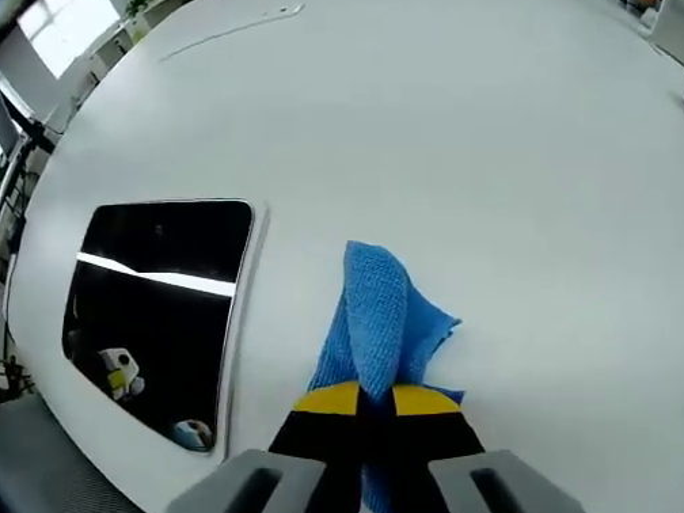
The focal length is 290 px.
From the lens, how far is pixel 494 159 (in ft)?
0.50

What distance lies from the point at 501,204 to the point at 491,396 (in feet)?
0.34

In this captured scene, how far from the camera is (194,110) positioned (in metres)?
0.24

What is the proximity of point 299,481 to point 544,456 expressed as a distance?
13.0 centimetres

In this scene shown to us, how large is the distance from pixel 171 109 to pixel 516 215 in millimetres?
349

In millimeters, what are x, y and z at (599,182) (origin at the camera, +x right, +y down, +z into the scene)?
(177, -52, 132)

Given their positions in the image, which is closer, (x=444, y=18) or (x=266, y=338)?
(x=266, y=338)

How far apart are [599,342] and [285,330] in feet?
0.56

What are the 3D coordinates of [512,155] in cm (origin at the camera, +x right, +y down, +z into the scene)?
(10.8, -6.6, 15.2)

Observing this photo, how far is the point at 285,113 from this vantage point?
0.20 metres

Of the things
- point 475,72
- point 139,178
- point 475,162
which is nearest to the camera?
point 475,162

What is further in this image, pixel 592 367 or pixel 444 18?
pixel 444 18

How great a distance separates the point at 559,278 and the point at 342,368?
0.400 feet

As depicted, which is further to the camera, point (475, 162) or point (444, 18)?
point (444, 18)

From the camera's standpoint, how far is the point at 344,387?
0.321ft

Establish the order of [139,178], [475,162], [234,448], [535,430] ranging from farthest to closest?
[139,178] → [475,162] → [234,448] → [535,430]

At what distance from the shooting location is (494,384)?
0.11 meters

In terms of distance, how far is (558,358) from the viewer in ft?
0.35

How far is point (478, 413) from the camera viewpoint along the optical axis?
0.11 meters

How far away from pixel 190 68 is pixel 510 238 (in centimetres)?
42.4

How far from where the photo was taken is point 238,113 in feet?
0.71

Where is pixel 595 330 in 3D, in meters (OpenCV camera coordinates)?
(0.137, 0.041, 0.106)

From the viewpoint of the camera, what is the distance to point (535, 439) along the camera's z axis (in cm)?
9.5
